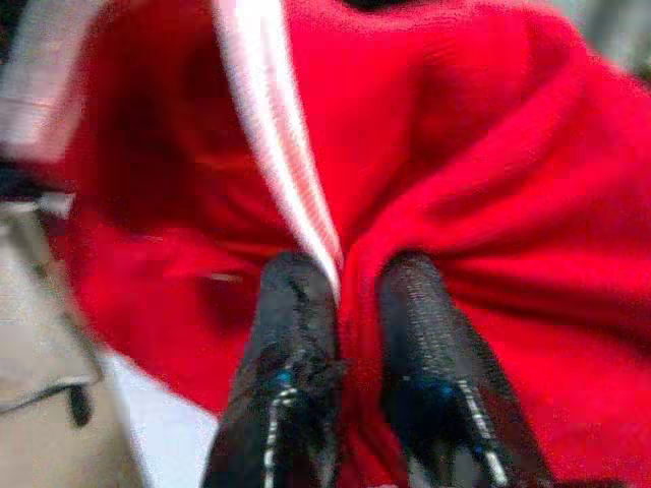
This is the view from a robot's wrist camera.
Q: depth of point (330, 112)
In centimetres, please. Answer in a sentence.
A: In this image, the depth of point (330, 112) is roughly 7.8cm.
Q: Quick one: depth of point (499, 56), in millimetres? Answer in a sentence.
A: Seen from the camera, point (499, 56) lies at a depth of 84mm.
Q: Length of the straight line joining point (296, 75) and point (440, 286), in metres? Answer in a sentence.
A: As the crow flies, point (296, 75) to point (440, 286) is 0.046m.
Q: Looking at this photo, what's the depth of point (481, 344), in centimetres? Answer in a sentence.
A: Relative to the camera, point (481, 344) sits at a depth of 6.5cm.
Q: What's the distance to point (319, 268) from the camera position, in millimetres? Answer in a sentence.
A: In camera coordinates, point (319, 268) has a depth of 76mm.
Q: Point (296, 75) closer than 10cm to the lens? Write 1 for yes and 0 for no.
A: 1
